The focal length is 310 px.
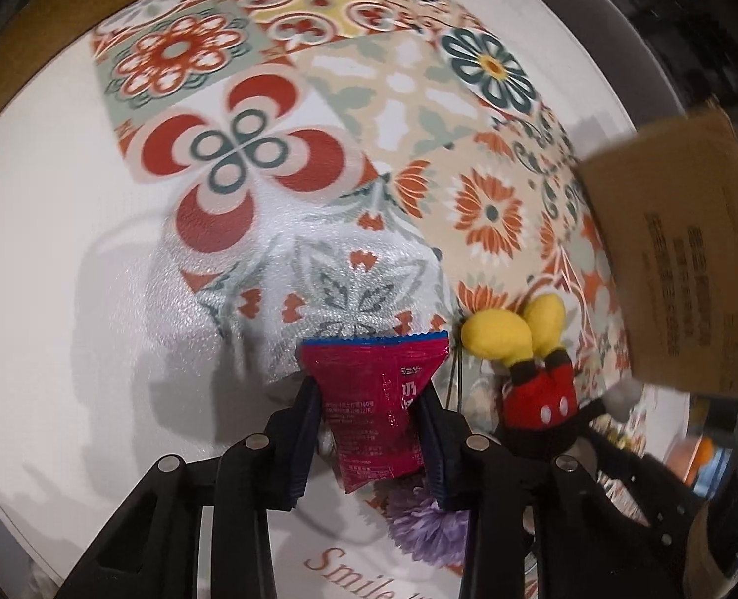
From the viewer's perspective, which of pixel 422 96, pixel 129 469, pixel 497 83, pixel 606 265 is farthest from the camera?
pixel 606 265

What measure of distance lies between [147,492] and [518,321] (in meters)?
0.163

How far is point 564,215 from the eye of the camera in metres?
0.183

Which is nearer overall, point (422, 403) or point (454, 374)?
point (422, 403)

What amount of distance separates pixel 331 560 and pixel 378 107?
0.252m

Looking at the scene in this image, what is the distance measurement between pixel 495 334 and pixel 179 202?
0.155 metres

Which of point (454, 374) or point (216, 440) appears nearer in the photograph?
point (216, 440)

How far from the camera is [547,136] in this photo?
0.608 feet

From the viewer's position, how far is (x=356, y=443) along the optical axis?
0.104 meters

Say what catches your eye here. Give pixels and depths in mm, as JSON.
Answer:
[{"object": "red snack packet", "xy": [378, 409], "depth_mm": 102}, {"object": "purple flower", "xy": [427, 532], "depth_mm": 101}]

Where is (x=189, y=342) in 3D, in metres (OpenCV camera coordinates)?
(-0.074, 0.017, 0.110)

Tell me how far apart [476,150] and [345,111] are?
0.080 m

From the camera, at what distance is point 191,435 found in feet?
0.353

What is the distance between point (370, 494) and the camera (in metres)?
0.132

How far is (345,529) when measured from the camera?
0.419 feet

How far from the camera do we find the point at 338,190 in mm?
132

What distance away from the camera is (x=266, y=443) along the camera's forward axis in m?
0.072

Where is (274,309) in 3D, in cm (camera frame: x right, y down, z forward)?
(-3.9, 0.4, 12.2)
